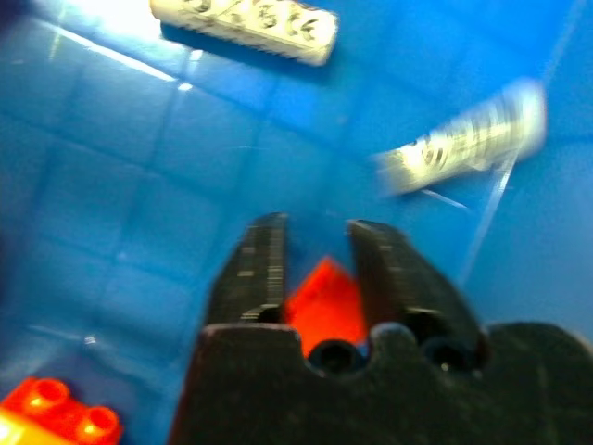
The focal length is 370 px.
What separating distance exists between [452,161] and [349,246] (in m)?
0.042

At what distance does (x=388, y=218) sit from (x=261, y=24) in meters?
0.067

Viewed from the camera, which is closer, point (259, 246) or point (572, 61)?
point (259, 246)

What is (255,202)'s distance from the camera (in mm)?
108

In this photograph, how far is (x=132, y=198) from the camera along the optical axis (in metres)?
0.104

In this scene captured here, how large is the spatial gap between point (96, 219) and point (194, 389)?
7.0cm

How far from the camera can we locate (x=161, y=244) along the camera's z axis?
10.6 cm

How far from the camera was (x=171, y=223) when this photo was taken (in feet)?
0.346

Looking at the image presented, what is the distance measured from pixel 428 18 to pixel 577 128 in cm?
5.5

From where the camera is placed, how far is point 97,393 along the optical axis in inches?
4.25

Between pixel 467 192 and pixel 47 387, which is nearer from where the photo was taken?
pixel 47 387

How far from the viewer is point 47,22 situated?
0.314 ft

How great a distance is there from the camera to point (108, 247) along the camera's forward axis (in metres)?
0.104

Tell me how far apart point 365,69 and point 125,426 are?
5.21 inches

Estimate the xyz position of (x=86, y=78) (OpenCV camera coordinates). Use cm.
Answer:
(-5.6, -3.9, 9.9)

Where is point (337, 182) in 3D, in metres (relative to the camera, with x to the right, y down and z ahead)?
(0.014, -0.012, 0.112)

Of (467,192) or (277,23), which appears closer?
(277,23)

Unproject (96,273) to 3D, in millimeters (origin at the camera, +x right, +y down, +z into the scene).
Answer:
(-56, 15, 105)

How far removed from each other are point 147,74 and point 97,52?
0.014 meters

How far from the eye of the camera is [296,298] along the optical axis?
0.107 metres

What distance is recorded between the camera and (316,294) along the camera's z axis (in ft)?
0.352
